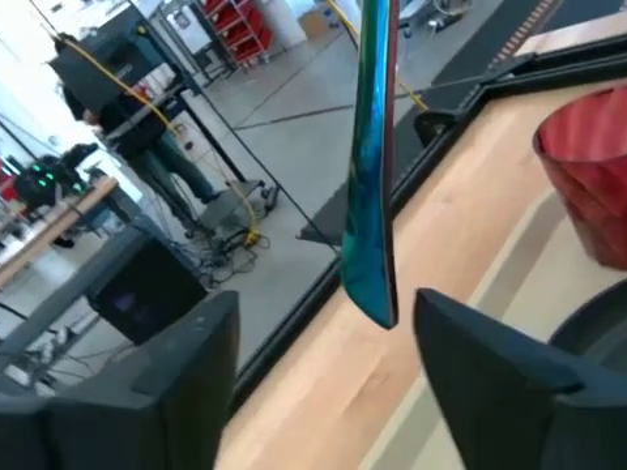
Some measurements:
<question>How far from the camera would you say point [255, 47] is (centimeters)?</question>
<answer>583 centimeters</answer>
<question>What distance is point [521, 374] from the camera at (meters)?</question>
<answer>0.07 meters</answer>
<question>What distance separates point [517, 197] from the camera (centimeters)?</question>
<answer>46 centimeters</answer>
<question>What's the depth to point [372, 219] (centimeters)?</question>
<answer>11 centimeters</answer>
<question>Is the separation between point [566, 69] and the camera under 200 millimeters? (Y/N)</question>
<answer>N</answer>
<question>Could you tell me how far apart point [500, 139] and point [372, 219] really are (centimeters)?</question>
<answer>51 centimeters</answer>
